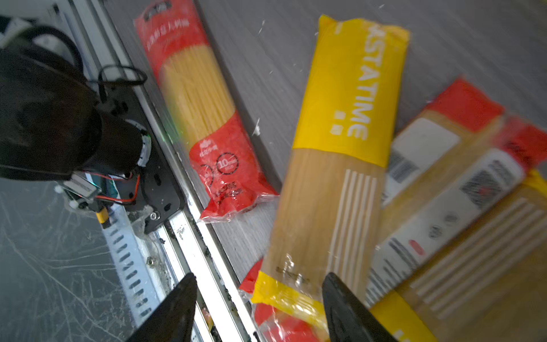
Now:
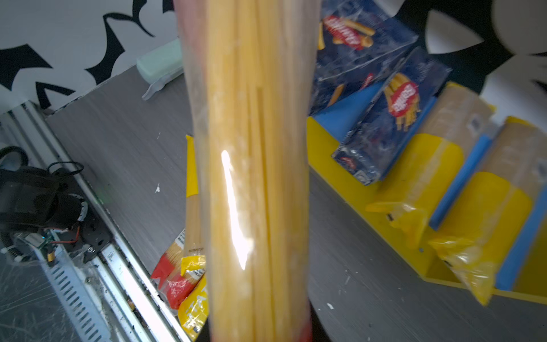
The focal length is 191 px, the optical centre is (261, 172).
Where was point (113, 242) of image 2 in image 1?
[185, 209]
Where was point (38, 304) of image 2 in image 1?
[95, 272]
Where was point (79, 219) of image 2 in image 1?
[139, 163]
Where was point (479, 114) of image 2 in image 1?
out of view
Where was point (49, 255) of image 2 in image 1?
[101, 212]
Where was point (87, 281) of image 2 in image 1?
[150, 263]
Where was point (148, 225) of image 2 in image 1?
hidden
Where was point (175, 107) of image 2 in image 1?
out of view
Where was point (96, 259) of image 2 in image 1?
[162, 230]
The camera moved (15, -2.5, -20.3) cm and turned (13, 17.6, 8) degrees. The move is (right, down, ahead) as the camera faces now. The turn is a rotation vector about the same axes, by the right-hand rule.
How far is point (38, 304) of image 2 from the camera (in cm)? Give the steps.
Same point in image 1: (95, 272)
Lens distortion: small, but non-square pixels can throw off triangulation
Depth by eye ~ 33.7 cm
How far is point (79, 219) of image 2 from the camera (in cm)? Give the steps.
Same point in image 1: (139, 163)
Lens distortion: small
Corrected for the turn = (139, 163) rotated by (-13, -17.6, -8) degrees = (29, 240)
Shift in x = 29 - 79 = -50 px
Pixels from centre = 29 - 261 = -232 px
Depth = (focal length * move right - pixels from centre * move ahead) / shift = (191 * 15 - (-232) * (-20.3)) / (-50) = (2865 - 4709.6) / (-50) = -1844.6 / (-50) = 36.9 cm
